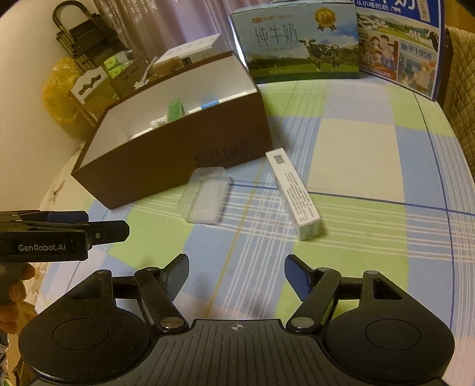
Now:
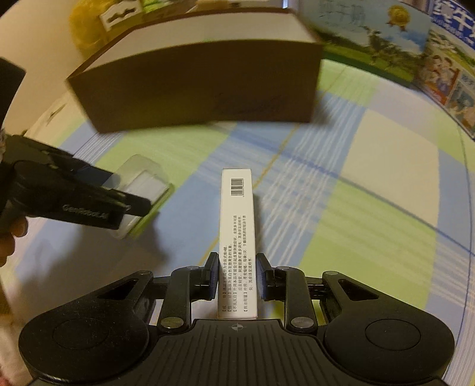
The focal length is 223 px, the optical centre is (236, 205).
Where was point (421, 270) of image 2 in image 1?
[396, 243]
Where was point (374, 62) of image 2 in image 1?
[319, 68]
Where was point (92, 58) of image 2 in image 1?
[83, 151]
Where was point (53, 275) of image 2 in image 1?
hidden
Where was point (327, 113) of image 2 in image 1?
[287, 137]
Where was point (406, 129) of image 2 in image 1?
[361, 122]
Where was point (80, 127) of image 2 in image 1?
[93, 205]
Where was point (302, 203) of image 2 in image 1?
[281, 223]
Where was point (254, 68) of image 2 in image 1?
[214, 129]
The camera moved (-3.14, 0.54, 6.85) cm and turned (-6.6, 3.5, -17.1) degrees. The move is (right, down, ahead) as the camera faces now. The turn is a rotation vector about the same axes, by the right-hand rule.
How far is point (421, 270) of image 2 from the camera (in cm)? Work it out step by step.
In image 1: (396, 243)
Lens distortion: too large to triangulate
Depth ≈ 16.5 cm
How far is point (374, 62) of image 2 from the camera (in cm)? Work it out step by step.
In image 1: (319, 68)
Lens distortion: too large to triangulate
Depth ≈ 33.5 cm
